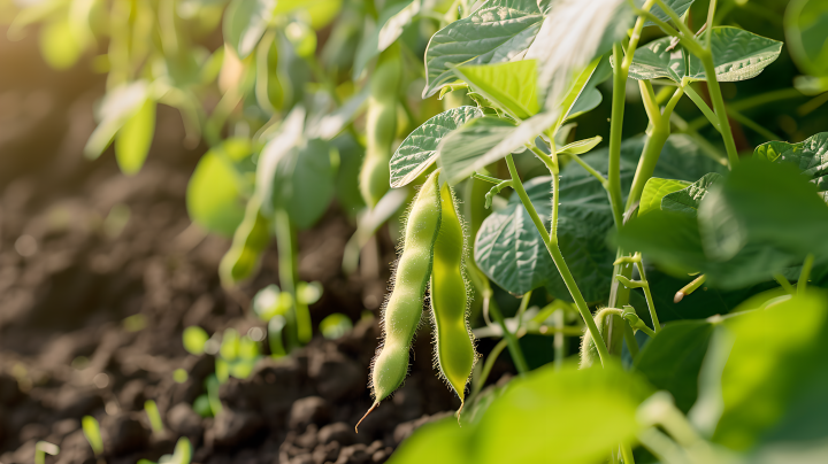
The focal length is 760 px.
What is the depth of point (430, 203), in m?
0.19
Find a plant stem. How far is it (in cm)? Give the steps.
Location: (557, 249)
Endpoints: (511, 155), (605, 362)
Size in pixels = √((605 - 511)² + (362 - 155)²) = 227 px
Real size ≈ 5.4 cm
Distance from the camera = focal length · real size / size in pixels = 760 · 5.4 / 227 = 18.1 cm
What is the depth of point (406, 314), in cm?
19.2
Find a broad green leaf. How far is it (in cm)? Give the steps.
Location: (575, 223)
Endpoints: (488, 276), (690, 145)
Size in pixels = √((690 - 488)² + (276 - 145)²) = 241 px
Real size ≈ 7.7 cm
Distance from the camera = focal length · real size / size in pixels = 760 · 7.7 / 241 = 24.3 cm
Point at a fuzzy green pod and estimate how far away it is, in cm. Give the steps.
Location: (407, 291)
Endpoints: (357, 424), (437, 171)
Size in pixels = √((437 - 357)² + (424 - 171)²) = 265 px
Real size ≈ 6.7 cm
Distance from the camera = focal length · real size / size in pixels = 760 · 6.7 / 265 = 19.2 cm
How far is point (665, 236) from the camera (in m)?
0.14
